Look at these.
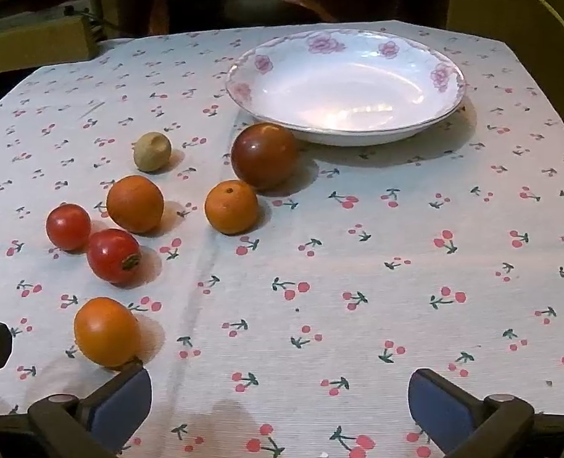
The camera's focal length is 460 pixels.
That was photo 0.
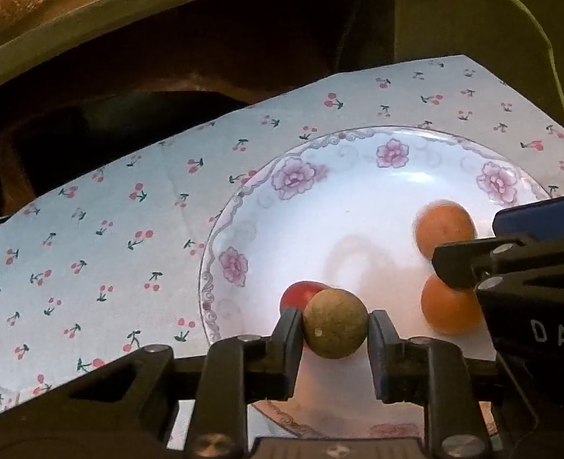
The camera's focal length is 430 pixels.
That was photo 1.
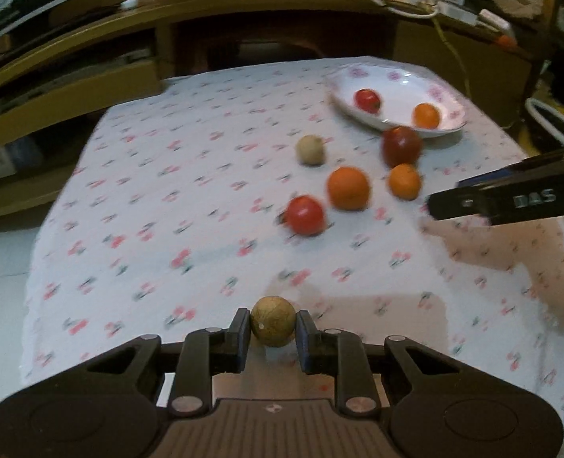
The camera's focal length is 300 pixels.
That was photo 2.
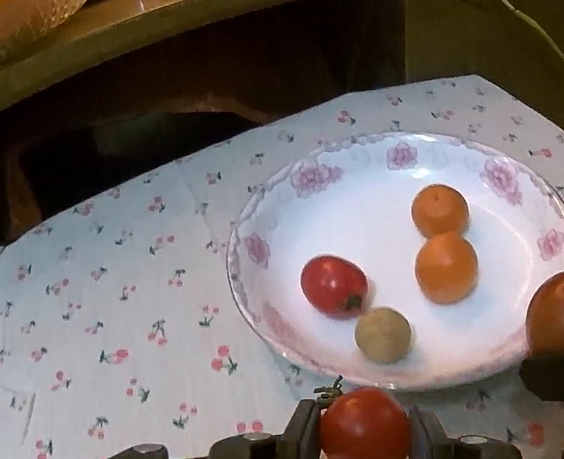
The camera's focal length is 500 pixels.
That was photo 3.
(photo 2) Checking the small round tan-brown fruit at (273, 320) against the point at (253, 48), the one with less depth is the small round tan-brown fruit at (273, 320).
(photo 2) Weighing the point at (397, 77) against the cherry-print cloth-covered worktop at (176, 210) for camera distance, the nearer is the cherry-print cloth-covered worktop at (176, 210).
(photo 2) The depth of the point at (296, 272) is 19.3 cm.
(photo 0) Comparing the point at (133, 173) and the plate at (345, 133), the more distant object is the point at (133, 173).
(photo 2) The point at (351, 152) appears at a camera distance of 27.8 cm.
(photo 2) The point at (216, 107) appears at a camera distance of 33.5 cm.
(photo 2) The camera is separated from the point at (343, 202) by 21.7 cm.
